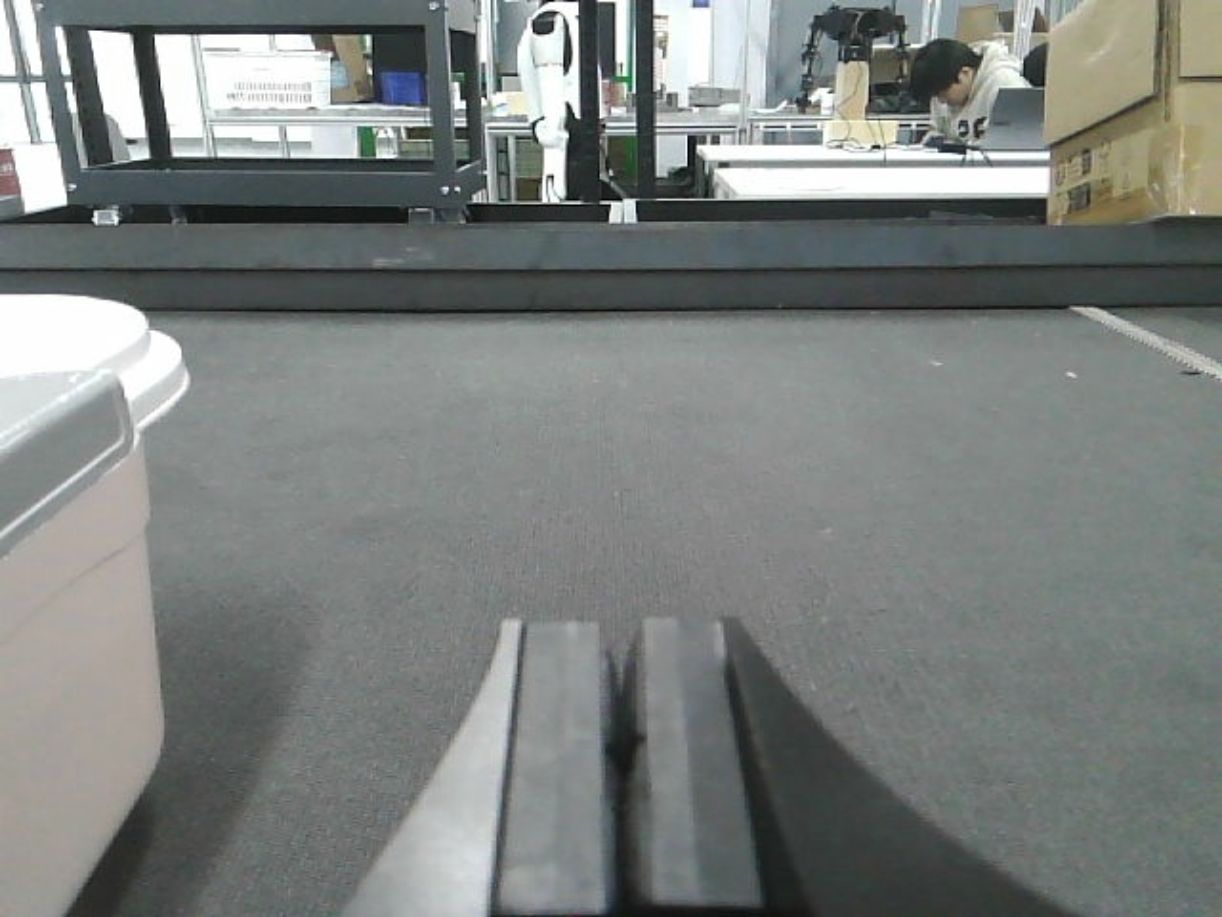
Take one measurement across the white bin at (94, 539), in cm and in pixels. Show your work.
Real span ≈ 16.9 cm
Edges: (94, 300), (94, 864)
Span in the image = 864 - 300 = 564 px
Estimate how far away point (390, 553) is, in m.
0.483
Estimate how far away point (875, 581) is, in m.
0.447
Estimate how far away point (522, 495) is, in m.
0.549
